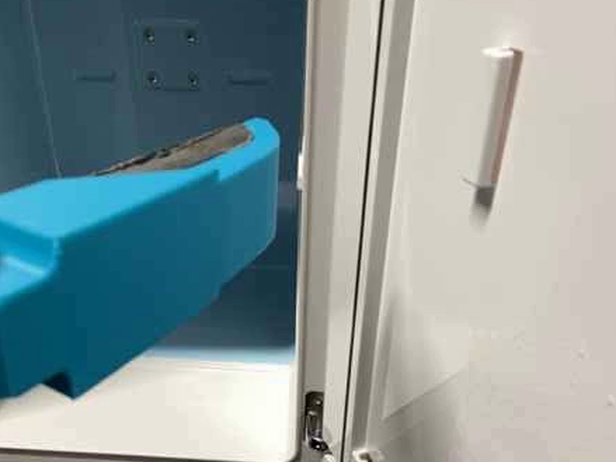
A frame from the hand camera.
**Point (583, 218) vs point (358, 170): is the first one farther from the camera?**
no

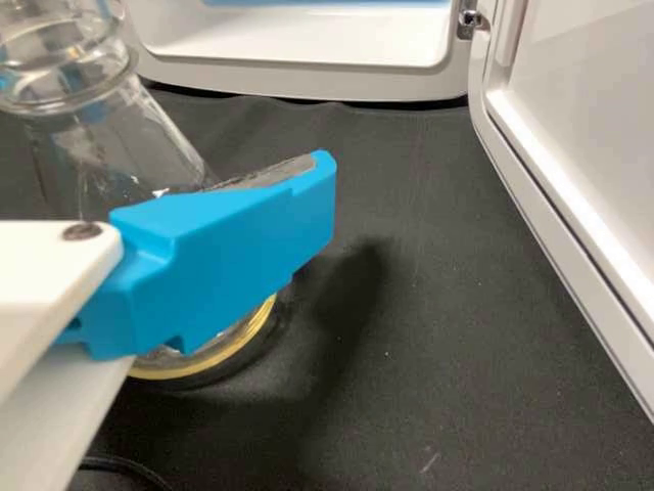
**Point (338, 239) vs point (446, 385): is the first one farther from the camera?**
yes

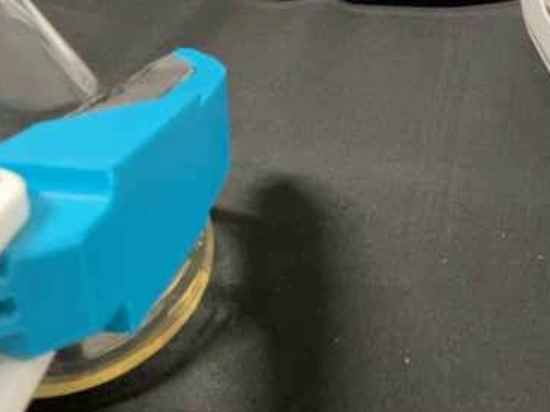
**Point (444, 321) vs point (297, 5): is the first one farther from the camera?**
no

